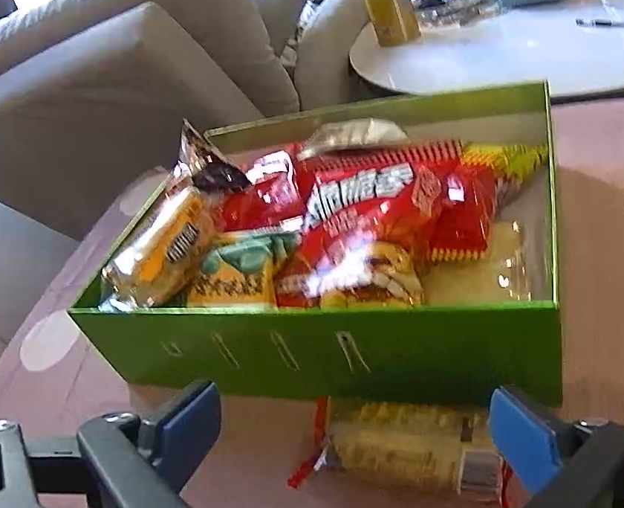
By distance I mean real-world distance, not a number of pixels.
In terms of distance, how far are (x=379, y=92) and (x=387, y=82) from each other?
2.5cm

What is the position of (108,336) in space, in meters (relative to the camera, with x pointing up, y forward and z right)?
(-0.049, 0.313, -0.122)

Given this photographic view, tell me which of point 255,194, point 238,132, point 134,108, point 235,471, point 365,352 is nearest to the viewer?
point 365,352

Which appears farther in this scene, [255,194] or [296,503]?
[255,194]

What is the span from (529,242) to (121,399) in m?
0.269

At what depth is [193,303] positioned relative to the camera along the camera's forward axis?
0.295 metres

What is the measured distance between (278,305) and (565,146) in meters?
0.250

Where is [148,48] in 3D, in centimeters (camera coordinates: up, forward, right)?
(22.1, 55.3, -18.0)

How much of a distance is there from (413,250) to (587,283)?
0.106m

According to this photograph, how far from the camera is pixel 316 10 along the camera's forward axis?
0.966 m

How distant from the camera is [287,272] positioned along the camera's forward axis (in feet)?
0.915

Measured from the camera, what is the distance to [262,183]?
0.354 m

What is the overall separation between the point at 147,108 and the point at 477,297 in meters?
0.519

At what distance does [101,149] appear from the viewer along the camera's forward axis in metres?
0.722

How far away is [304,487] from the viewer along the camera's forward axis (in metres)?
0.246

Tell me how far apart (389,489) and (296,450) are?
0.183 ft

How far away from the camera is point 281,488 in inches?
9.85

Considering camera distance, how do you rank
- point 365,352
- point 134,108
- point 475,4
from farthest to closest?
1. point 475,4
2. point 134,108
3. point 365,352

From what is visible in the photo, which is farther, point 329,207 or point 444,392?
point 329,207

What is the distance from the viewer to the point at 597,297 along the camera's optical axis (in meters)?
0.264

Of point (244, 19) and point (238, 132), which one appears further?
point (244, 19)

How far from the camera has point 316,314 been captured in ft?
0.770

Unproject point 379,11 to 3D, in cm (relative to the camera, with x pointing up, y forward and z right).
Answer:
(43.6, 92.3, 11.5)
